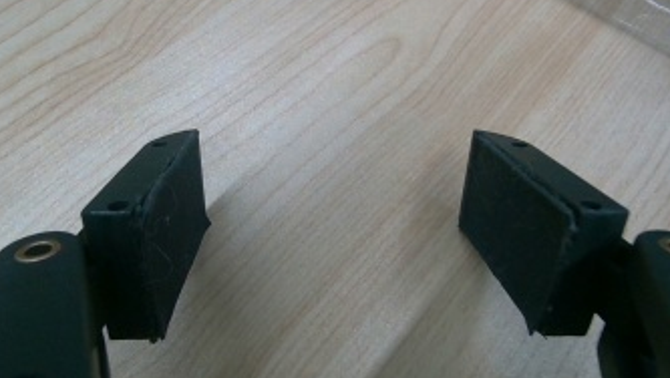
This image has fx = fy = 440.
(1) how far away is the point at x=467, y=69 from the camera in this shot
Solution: about 12.8cm
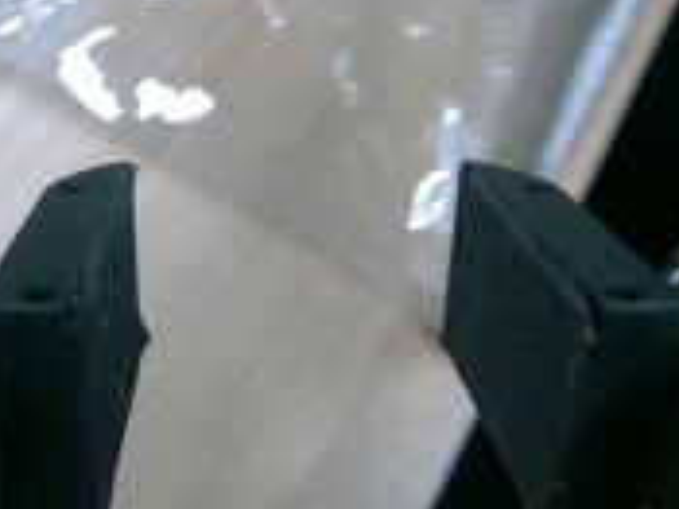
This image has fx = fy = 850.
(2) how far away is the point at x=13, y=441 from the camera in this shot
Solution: about 7.8cm
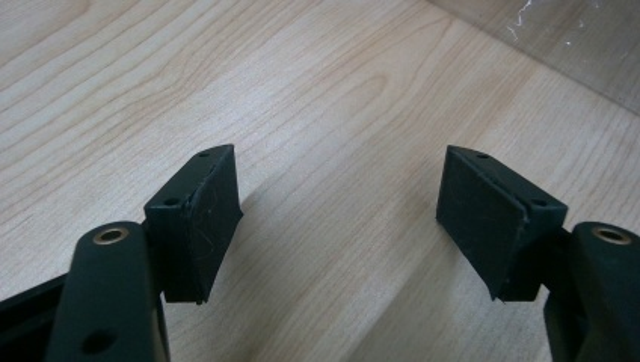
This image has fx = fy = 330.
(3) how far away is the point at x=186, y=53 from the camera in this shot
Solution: about 13.3cm
